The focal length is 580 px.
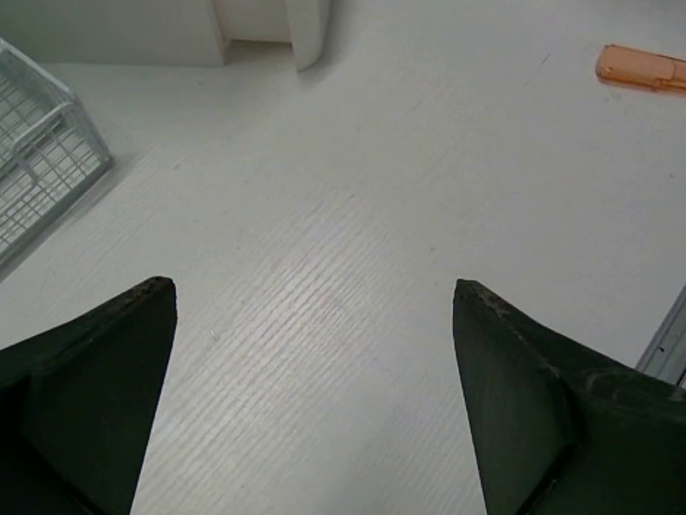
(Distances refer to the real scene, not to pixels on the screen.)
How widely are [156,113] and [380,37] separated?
0.175 metres

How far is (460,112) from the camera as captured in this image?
15.72 inches

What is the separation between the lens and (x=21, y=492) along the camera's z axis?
0.256 ft

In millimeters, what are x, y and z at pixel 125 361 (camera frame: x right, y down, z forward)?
(-43, 21, 115)

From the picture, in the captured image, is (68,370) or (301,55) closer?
(68,370)

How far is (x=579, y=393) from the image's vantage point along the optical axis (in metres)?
0.076

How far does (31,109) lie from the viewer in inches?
15.98

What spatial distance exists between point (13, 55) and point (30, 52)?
9.1 cm

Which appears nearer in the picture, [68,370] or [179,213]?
[68,370]

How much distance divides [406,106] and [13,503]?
0.364m

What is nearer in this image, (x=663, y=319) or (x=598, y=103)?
(x=663, y=319)

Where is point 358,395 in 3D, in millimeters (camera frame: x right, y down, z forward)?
(9, 78, 333)

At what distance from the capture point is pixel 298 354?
0.342 meters

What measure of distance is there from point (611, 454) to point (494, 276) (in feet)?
0.980

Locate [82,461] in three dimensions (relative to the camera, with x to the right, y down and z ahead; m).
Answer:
(-0.043, 0.034, 0.096)

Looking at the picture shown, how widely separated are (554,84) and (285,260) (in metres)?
0.230

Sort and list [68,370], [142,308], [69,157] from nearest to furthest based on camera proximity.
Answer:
[68,370], [142,308], [69,157]

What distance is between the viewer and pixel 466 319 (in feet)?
0.440

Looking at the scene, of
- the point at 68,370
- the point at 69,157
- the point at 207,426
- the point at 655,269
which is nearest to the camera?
the point at 68,370

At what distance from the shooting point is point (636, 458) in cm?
6.0

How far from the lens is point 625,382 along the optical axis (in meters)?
0.082

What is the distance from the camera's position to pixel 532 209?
372mm

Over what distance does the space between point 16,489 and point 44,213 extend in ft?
1.106
